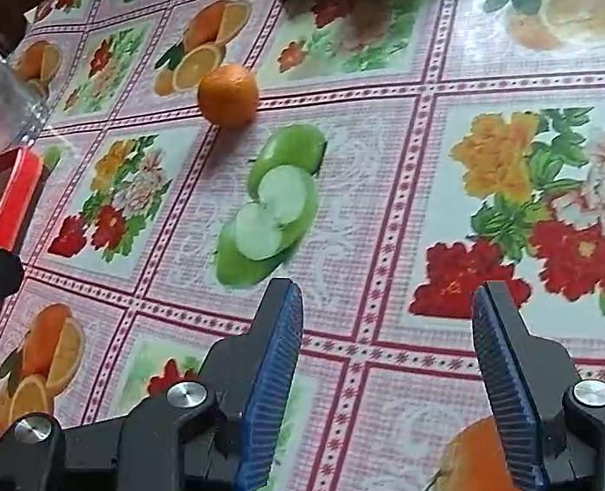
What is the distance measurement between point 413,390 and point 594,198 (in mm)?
92

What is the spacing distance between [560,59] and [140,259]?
0.226m

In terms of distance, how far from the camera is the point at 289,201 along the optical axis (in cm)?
23.8

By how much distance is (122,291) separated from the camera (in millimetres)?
265

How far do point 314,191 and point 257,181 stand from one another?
3.6 centimetres

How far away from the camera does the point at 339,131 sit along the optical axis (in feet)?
0.802

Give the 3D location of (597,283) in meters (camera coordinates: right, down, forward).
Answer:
(0.094, 0.015, 0.153)

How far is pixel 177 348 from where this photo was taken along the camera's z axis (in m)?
0.228

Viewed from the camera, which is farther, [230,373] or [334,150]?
[334,150]

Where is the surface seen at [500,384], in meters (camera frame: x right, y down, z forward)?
(0.036, 0.027, 0.092)

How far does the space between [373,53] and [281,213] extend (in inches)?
3.92

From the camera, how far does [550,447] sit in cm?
7.2

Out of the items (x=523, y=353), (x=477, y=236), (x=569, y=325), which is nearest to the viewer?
(x=523, y=353)

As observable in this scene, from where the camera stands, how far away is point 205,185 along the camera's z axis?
274mm

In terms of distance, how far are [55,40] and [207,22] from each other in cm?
22.5

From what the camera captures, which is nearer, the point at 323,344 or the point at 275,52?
the point at 323,344

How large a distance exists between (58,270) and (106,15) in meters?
0.284

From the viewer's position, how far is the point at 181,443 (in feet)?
0.255

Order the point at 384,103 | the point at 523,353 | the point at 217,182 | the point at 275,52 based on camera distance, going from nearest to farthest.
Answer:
1. the point at 523,353
2. the point at 384,103
3. the point at 217,182
4. the point at 275,52

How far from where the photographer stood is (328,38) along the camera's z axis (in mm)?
286

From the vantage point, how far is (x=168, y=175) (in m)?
0.295

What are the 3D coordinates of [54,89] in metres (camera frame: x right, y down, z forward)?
(-0.250, -0.142, 0.470)

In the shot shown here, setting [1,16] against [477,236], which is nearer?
[477,236]
